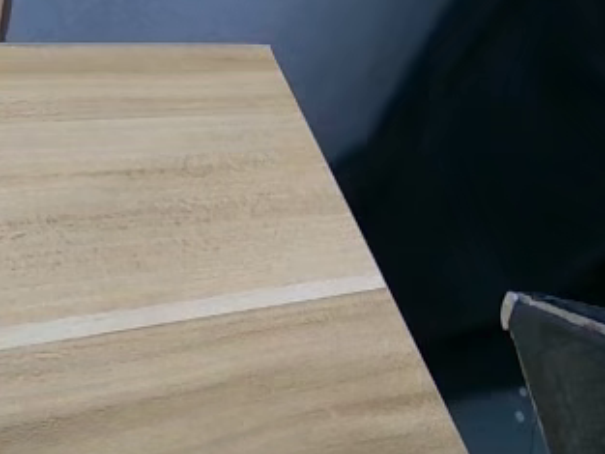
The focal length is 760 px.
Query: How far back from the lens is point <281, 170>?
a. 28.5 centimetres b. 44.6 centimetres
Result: a. 28.5 centimetres
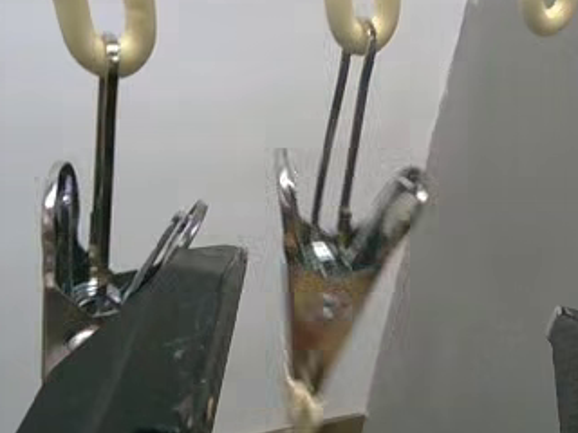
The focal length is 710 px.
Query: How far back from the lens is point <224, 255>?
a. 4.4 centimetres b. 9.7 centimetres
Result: b. 9.7 centimetres
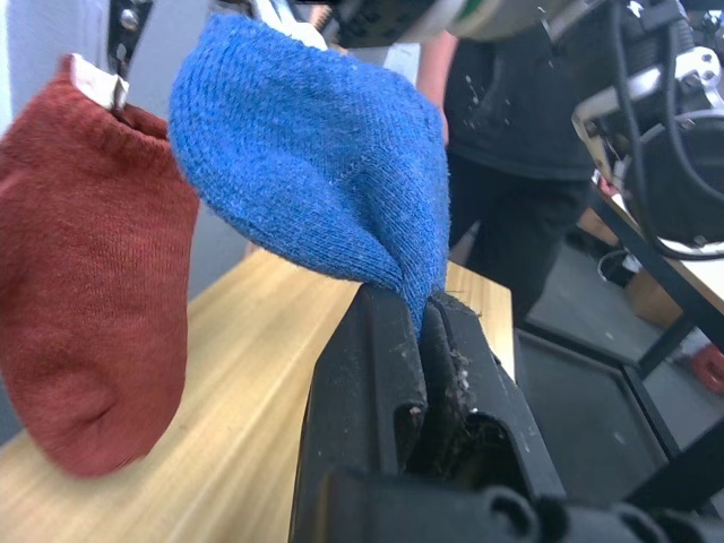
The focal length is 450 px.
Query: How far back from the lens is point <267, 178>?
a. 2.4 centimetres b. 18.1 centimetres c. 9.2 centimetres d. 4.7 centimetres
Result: c. 9.2 centimetres
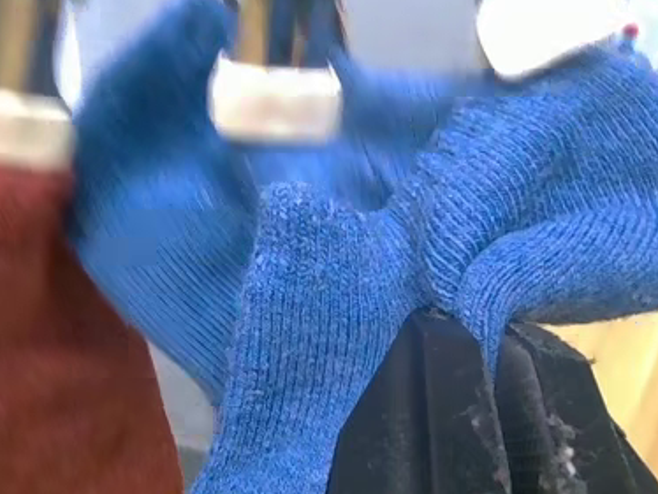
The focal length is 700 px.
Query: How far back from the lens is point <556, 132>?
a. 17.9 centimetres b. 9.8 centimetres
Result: b. 9.8 centimetres
